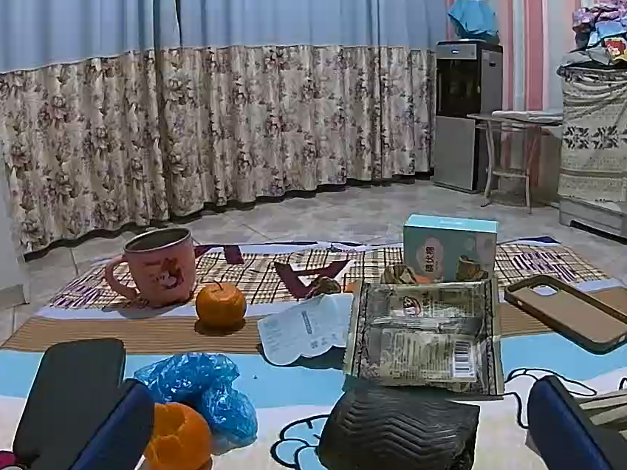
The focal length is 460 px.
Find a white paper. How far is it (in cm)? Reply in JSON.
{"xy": [311, 327], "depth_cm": 38.8}
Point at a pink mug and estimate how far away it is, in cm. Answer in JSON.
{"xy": [159, 260], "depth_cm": 45.1}
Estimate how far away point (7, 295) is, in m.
1.477
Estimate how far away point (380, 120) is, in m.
2.988
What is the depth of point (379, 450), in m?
0.213
